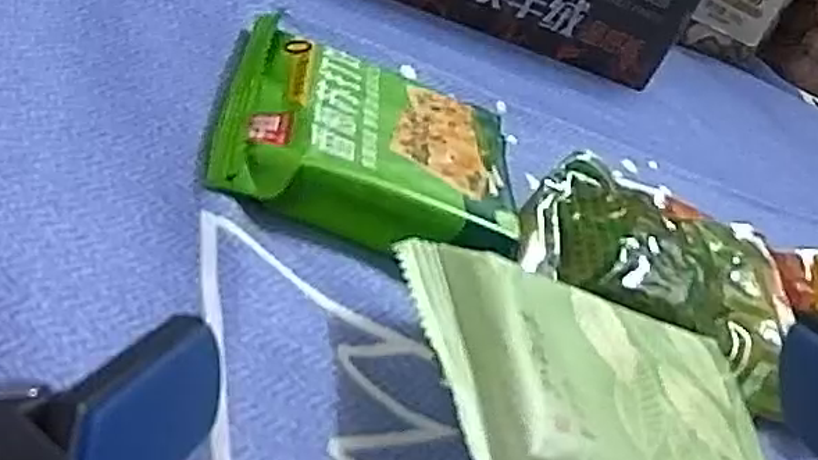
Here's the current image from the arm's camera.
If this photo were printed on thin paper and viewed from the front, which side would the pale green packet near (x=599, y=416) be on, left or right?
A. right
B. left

A.

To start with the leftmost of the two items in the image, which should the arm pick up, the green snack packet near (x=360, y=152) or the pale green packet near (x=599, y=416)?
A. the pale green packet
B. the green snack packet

B.

